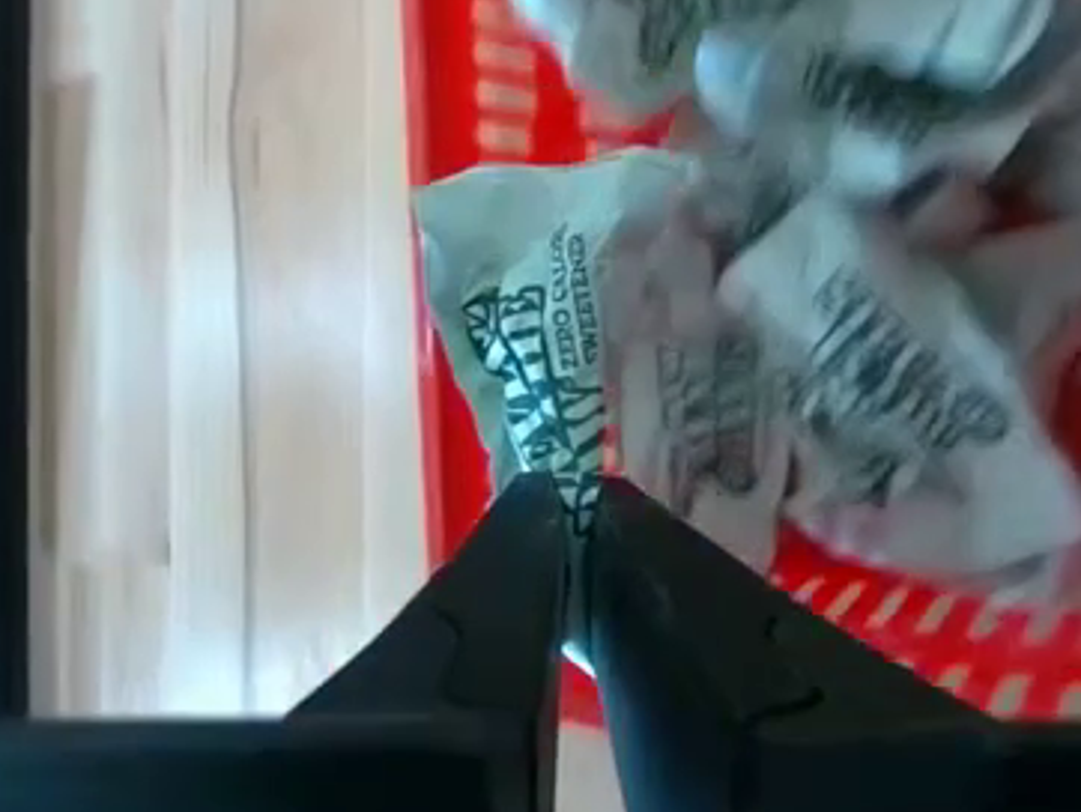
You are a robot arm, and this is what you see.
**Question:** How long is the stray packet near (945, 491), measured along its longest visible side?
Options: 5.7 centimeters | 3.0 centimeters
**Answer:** 5.7 centimeters

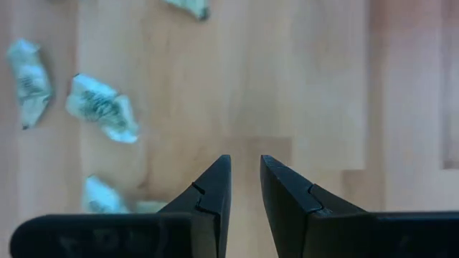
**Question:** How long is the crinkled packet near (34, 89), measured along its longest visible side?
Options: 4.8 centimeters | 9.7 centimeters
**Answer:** 4.8 centimeters

